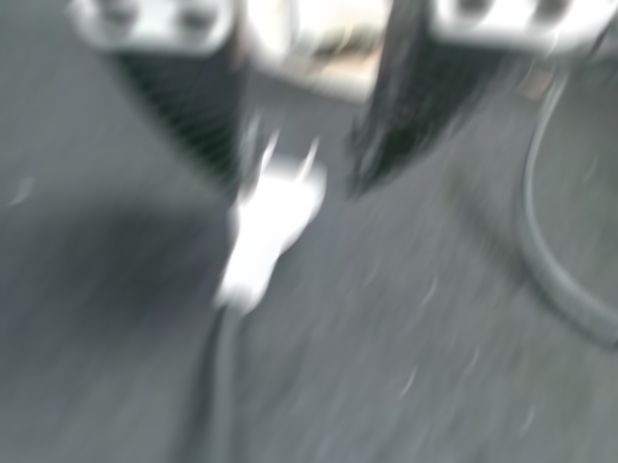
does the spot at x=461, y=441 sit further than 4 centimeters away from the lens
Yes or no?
yes
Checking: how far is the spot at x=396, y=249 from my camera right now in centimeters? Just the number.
13.2
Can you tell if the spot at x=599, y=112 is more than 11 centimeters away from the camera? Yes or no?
yes
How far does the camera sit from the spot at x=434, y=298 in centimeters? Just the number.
12.2
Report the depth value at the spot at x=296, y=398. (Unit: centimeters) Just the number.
10.2
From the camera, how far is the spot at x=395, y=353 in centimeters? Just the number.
11.1
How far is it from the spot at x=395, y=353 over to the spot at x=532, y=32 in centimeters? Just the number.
7.2
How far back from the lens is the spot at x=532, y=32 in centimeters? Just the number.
7.7
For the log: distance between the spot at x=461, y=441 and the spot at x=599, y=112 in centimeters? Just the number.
15.5
